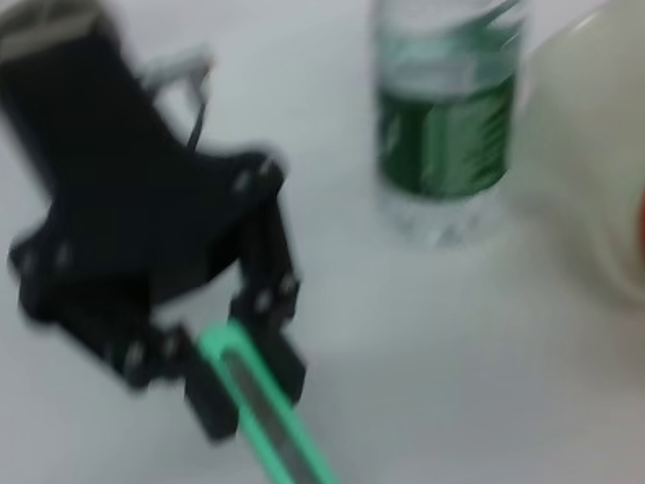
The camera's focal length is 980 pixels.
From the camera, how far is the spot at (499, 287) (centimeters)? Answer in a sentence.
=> I'd say 42.1cm.
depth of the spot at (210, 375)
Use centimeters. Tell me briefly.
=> Roughly 28.8cm from the viewpoint.
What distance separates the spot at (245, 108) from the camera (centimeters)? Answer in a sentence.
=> The spot at (245, 108) sits about 52.2cm away.
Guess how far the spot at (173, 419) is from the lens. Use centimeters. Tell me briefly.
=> 38.5cm or so.
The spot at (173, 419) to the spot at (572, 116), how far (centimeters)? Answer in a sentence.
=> It's about 21.6cm.
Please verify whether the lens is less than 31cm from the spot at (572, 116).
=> No
